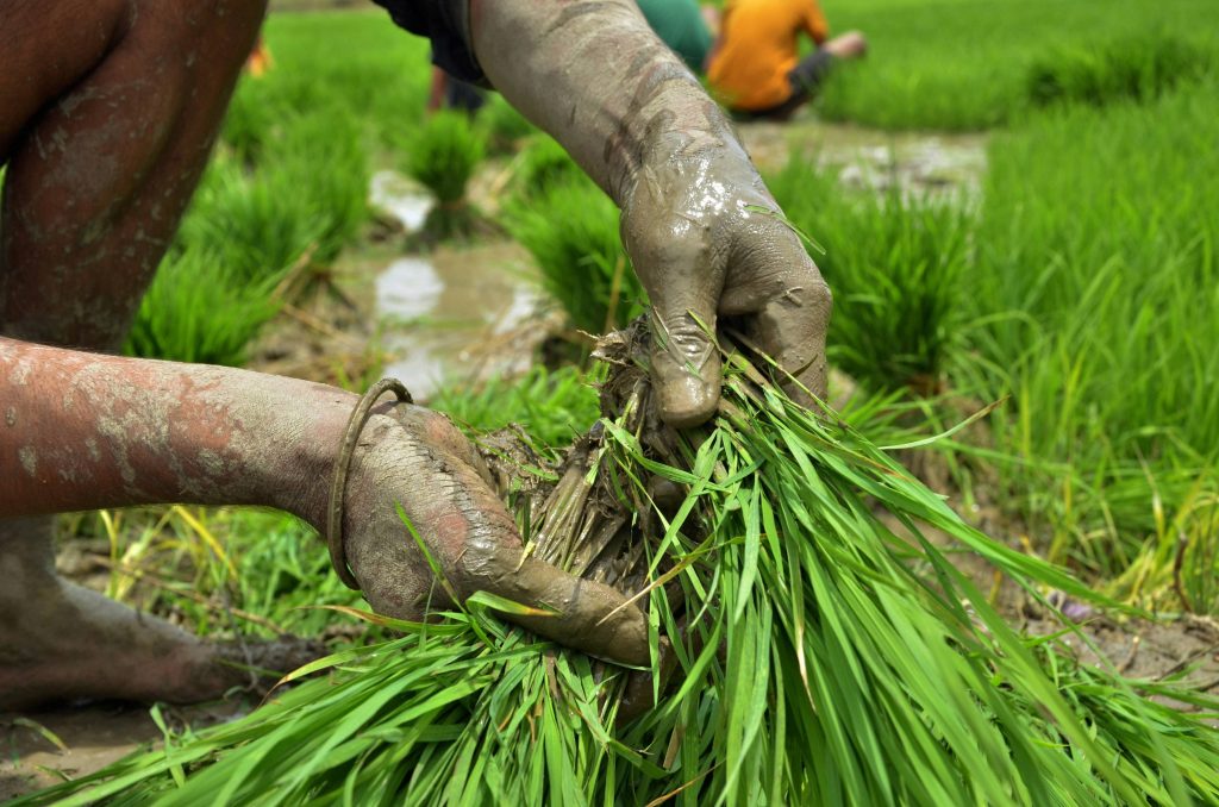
Operator: what is distance of the bundle of rice seedlings at 201,311 to the camera
Use meters. No need to be exact. Just the number.
Robot: 1.7
Operator: Quick check: how far is the bundle of rice seedlings at 201,311 from the green rice seedling at 882,276, in meters? No need to be exact. Just the number.
Robot: 0.7
Operator: More than 0.078 m wide: is that true of the bundle of rice seedlings at 201,311? True or false?
Robot: true
